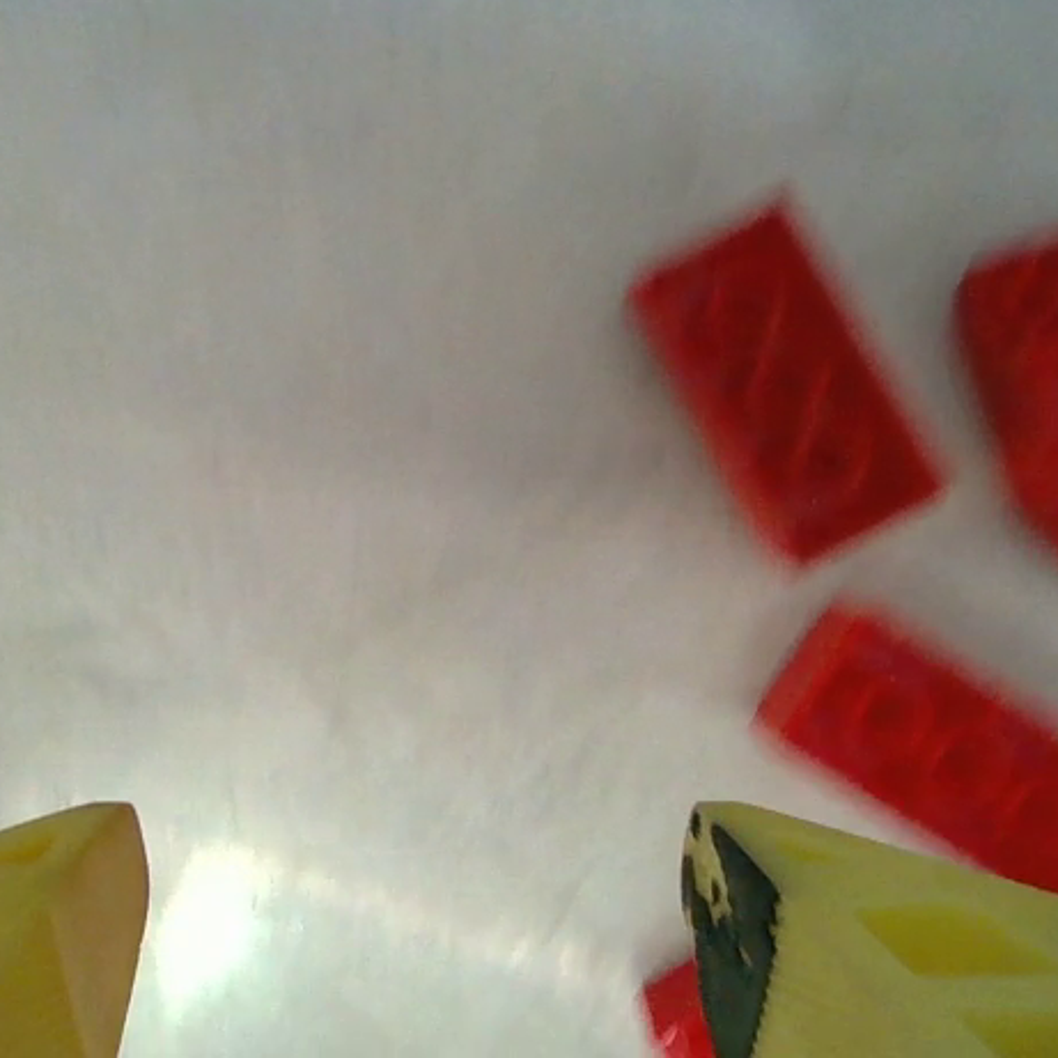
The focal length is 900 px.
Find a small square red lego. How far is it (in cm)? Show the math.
Position in the image: (753, 336)
Endpoints: (702, 246), (864, 531)
Apparent size = sqrt((864 - 702)^2 + (531 - 246)^2) = 328 px
Real size ≈ 6.1 cm
Depth = focal length * real size / apparent size = 900 * 6.1 / 328 = 16.7 cm
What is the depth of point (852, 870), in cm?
7.3
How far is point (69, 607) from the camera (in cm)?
20.9
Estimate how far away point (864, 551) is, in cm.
18.7
